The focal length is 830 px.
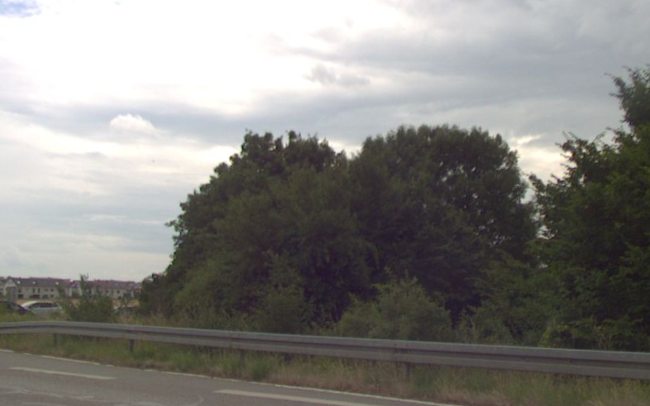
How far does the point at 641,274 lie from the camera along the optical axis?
1510 cm

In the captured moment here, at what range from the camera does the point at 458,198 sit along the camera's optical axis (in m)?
33.4

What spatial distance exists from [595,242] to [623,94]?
10.5ft

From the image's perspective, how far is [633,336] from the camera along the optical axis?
1459 centimetres

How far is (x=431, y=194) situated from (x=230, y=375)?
67.7 feet

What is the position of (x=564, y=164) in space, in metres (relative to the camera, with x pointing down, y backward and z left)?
(-0.72, -16.85, -4.80)

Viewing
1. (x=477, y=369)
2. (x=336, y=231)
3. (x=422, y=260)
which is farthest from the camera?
(x=422, y=260)

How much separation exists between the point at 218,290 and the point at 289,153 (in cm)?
1585

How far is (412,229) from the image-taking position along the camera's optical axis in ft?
88.9

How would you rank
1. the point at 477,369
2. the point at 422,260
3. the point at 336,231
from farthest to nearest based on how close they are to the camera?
the point at 422,260 > the point at 336,231 > the point at 477,369

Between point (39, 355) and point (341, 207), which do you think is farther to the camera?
point (341, 207)

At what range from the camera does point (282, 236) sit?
2353 centimetres

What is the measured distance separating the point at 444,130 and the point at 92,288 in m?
18.3

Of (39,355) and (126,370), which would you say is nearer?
(126,370)

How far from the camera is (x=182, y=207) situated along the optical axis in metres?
40.2

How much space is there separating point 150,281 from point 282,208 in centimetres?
1436

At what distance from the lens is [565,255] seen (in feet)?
62.0

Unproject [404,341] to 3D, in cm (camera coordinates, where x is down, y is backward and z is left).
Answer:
(240, -1451, -141)

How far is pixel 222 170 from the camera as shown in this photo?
38533 millimetres

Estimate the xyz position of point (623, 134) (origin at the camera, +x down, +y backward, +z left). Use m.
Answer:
(-1.54, -19.77, -6.99)

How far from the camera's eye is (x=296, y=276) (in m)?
22.8

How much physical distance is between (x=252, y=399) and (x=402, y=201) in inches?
673

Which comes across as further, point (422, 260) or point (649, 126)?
point (422, 260)
